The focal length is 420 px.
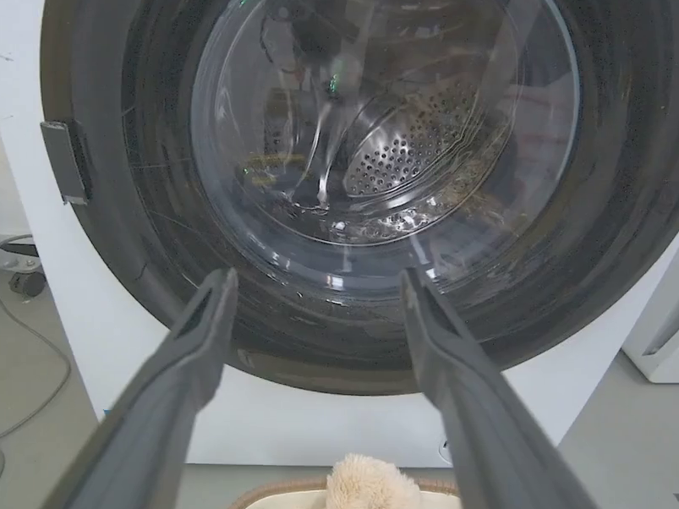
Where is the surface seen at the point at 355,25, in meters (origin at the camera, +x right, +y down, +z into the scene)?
(0.012, -0.179, 0.321)

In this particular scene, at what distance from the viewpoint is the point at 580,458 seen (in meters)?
0.637

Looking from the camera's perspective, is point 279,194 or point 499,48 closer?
point 499,48

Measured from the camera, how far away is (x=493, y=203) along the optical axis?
404mm

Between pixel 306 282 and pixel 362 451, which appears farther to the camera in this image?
pixel 362 451

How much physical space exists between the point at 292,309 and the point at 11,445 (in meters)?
0.537

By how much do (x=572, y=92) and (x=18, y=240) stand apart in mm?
1112

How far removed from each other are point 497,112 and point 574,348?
275mm

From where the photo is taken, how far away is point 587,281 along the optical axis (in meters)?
0.364

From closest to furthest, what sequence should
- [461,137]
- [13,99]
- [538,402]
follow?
[13,99] < [461,137] < [538,402]

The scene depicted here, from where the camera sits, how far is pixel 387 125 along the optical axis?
37.9 centimetres

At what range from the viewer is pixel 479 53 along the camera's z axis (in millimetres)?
335

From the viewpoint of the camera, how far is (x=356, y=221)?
419 mm

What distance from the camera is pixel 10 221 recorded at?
0.907 metres

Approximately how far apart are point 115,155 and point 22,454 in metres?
0.547

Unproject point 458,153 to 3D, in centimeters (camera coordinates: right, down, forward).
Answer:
(11.2, -9.6, 39.6)

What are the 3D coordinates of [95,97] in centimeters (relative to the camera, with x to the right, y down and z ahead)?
(-17.1, -10.9, 27.7)

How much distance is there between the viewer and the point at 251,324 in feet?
1.258

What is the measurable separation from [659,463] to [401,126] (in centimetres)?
68.7

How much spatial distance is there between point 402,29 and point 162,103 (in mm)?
194

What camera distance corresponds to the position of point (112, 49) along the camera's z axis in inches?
10.47

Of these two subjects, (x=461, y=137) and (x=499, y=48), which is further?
(x=461, y=137)

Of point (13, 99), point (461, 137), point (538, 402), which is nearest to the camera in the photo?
point (13, 99)
